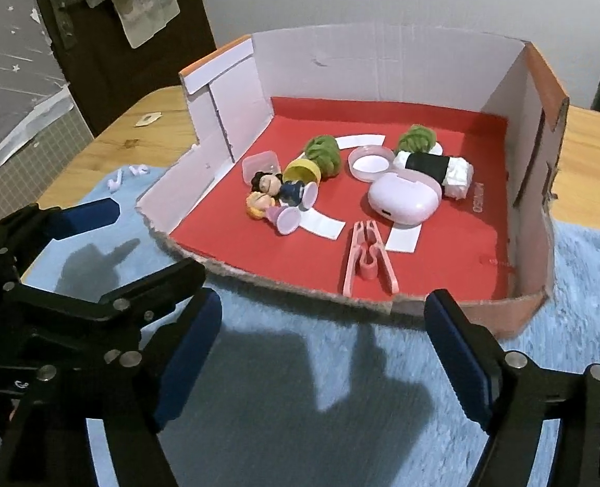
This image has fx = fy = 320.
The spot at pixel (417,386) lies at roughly one hundred fifty-seven millimetres from the camera.
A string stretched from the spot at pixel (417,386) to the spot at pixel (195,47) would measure one thousand six hundred forty millimetres.
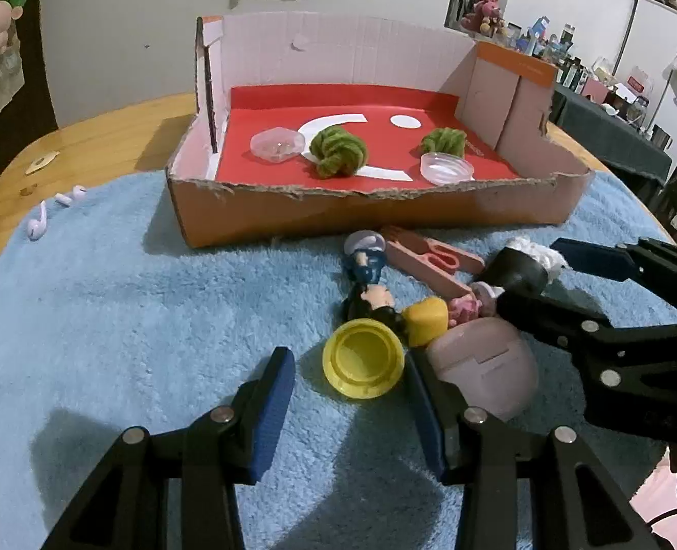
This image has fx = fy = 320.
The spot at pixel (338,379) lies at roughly one hundred twelve millimetres from the camera.
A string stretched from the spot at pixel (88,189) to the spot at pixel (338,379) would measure two hundred forty-one millimetres.
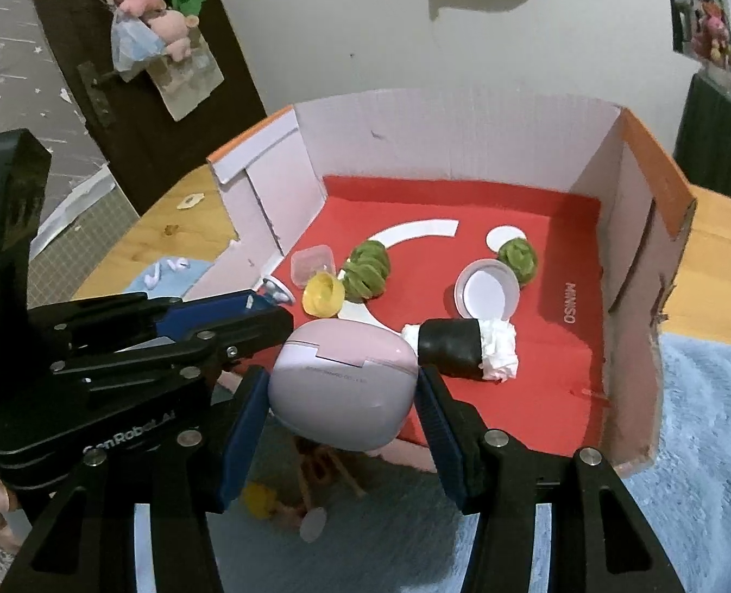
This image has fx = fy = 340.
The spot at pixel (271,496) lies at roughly one hundred fifty-one millimetres from the camera.
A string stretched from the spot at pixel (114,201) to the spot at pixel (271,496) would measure one thousand one hundred one millimetres.
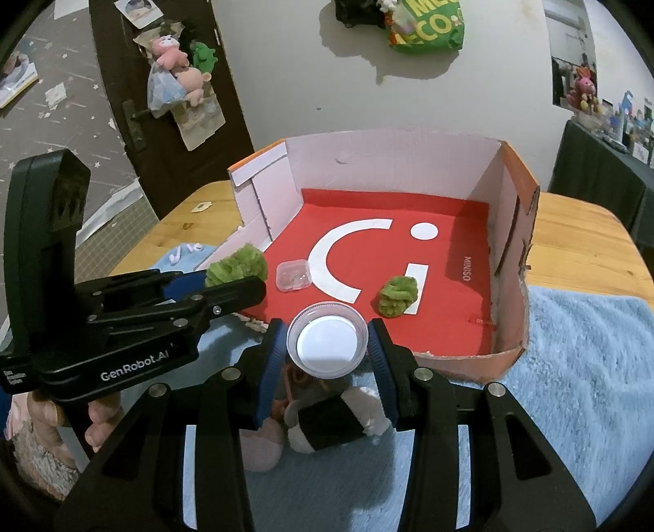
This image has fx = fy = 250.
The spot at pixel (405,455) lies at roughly one hundred twenty-two millimetres from the camera.
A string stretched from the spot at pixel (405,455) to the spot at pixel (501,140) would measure two hundred ninety-three millimetres.
